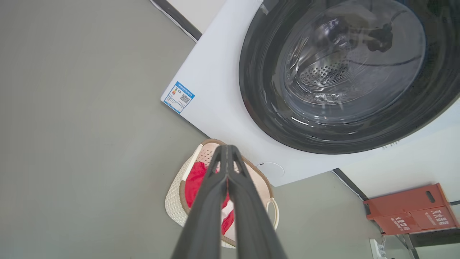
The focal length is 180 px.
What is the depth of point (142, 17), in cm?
82.3
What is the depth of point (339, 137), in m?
0.532
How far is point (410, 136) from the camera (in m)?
0.461
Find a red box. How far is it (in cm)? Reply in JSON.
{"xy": [409, 210], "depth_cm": 132.0}
